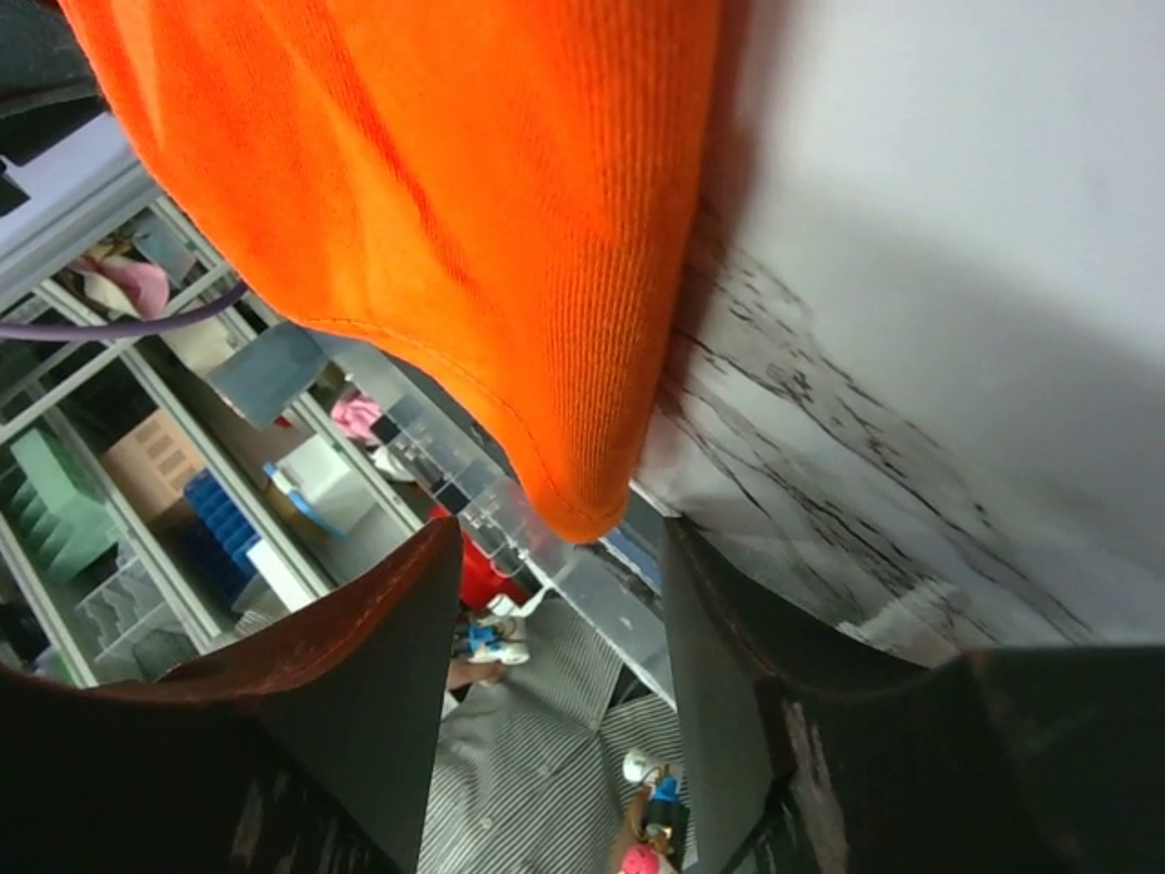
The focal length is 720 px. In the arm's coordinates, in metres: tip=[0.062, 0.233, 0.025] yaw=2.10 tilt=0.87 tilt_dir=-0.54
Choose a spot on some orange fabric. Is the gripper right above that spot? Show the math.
Orange fabric: pixel (450, 182)
Spot straight below the gripper: (624, 471)
Error right in the image ≈ -0.026 m
Error up in the image ≈ 0.077 m
Image right, in the arm's axes = (cos(yaw), sin(yaw)) = (cos(2.10), sin(2.10)) = (-0.505, 0.863)
Image up, in the arm's axes = (-sin(yaw), cos(yaw)) = (-0.863, -0.505)
Move = error right × image right + error up × image up = -0.026 × (-0.505, 0.863) + 0.077 × (-0.863, -0.505) = (-0.053, -0.061) m
Target = tip + move = (0.062, 0.233) + (-0.053, -0.061) = (0.009, 0.172) m
Distance to move = √((-0.053)² + (-0.061)²) = 0.081 m
Lined up (within 0.02 m)? 0.081 ≥ 0.02, so no
